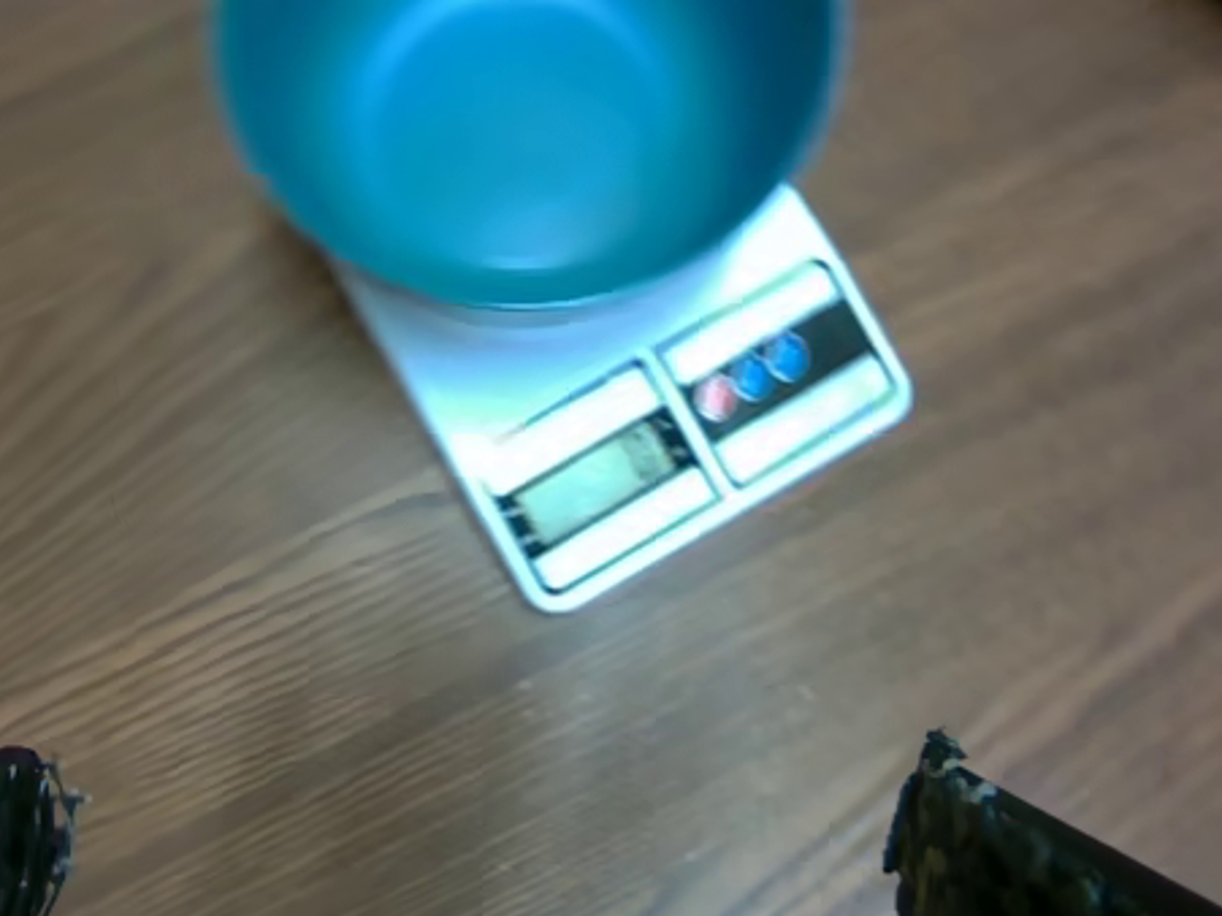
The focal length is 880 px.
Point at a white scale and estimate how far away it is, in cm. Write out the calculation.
Position in the image: (635, 410)
Edges: (440, 449), (820, 230)
Span in pixels = √((820 − 440)² + (449 − 230)²) = 439 px
Physical span ≈ 15.2 cm
Depth = focal length × physical span ÷ span in pixels = 880 × 15.2 ÷ 439 = 30.5 cm
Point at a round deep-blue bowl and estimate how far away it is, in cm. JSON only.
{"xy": [516, 150], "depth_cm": 29.4}
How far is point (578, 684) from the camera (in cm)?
30.5
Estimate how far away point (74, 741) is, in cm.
30.5
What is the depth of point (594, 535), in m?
0.296
